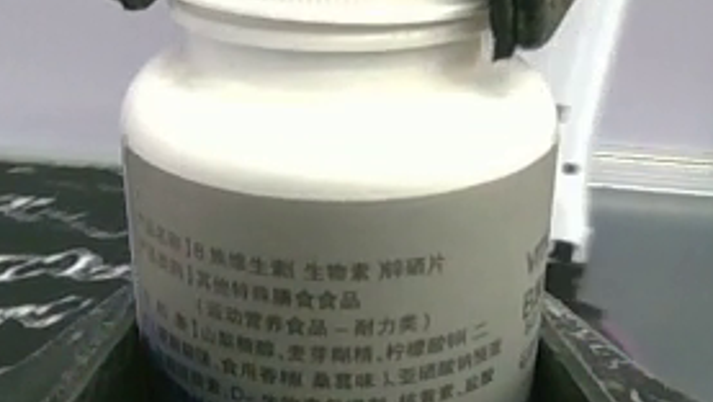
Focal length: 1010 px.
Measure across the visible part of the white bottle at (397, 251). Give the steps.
True size ≈ 4.7 cm
Edge pixels: (132, 251), (546, 251)
Size in pixels = 546 − 132 = 414 px
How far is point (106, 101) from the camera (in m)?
0.84
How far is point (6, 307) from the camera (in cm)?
65.5
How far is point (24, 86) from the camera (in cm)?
83.4
